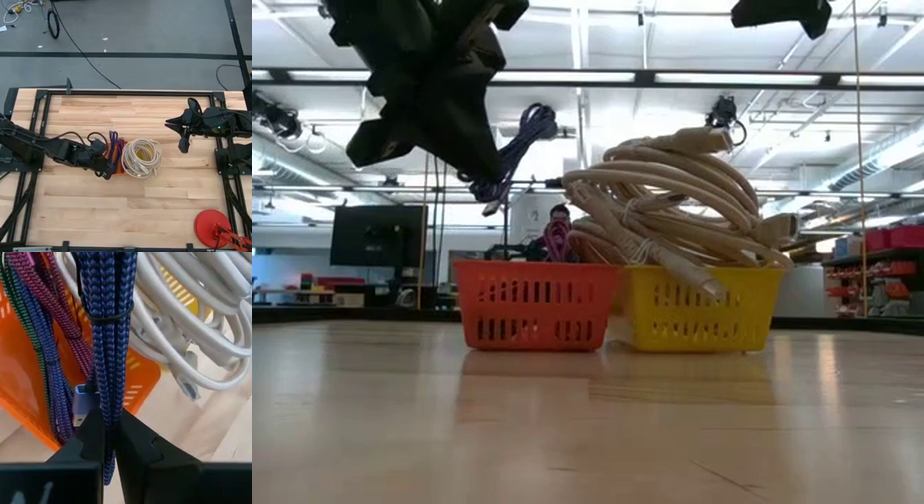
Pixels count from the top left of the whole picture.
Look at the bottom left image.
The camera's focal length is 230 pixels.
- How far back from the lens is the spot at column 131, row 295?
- Roughly 6.8 cm
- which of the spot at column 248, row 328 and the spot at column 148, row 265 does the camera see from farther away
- The spot at column 248, row 328
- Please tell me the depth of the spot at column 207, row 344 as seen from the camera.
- Roughly 14.4 cm
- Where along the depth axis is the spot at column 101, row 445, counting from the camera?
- Roughly 6.8 cm
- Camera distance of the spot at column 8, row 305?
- Roughly 18.1 cm
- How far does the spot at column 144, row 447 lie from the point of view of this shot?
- Roughly 6.8 cm
